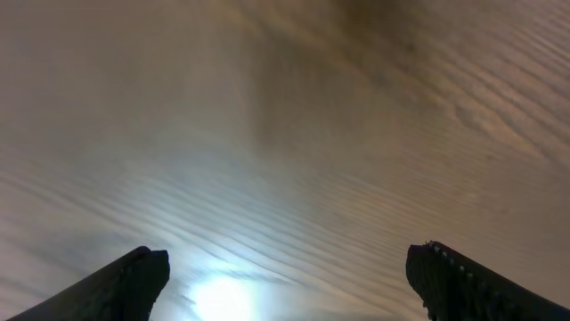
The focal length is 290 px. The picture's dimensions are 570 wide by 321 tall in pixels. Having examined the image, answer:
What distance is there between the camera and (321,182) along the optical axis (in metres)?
0.24

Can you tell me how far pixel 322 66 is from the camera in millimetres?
228

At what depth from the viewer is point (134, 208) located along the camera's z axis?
0.23 metres

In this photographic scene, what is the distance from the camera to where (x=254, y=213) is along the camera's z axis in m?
0.24

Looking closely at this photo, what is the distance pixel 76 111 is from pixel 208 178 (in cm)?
11.1

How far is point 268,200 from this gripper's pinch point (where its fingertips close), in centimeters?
14.2

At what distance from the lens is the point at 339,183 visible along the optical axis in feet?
0.79

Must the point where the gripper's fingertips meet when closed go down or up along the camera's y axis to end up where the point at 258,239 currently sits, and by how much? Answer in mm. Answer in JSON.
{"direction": "down", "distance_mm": 32}

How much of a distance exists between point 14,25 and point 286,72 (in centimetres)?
19.7

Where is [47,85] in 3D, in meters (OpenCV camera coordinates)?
(-0.178, -0.056, 0.212)

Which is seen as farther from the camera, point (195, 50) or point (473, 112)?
point (473, 112)

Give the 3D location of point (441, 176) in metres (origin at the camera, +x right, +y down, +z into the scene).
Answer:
(0.132, 0.014, 0.247)

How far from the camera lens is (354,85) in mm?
231

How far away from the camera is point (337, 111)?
0.764ft

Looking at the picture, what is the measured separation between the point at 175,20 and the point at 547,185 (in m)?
0.34

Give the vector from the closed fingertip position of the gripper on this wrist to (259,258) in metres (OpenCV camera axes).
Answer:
(-0.022, 0.048, 0.147)

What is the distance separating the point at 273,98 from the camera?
227 mm

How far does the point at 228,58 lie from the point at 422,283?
196 mm

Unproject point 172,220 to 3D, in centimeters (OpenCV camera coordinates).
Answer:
(-9.3, 4.9, 23.2)

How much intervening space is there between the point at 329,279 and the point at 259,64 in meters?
0.19

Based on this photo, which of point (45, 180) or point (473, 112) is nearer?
point (45, 180)

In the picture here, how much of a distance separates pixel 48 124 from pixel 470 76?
336 millimetres

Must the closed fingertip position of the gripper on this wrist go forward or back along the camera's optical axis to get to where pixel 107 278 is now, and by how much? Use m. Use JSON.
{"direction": "back", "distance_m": 0.025}

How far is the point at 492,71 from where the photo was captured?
240mm

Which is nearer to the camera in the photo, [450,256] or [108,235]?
[450,256]
